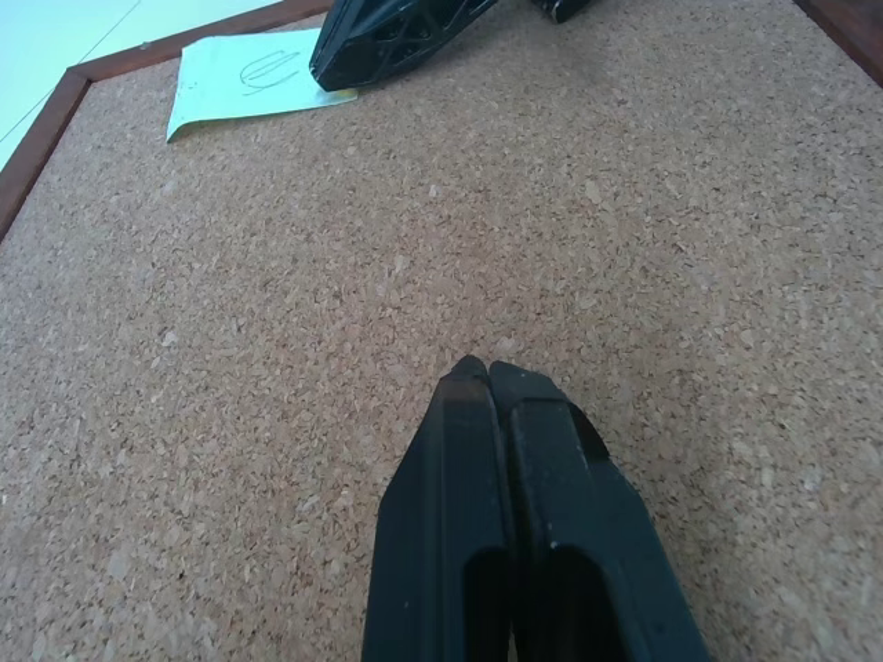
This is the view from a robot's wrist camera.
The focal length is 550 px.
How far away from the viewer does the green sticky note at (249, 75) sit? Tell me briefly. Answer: Around 205 mm.
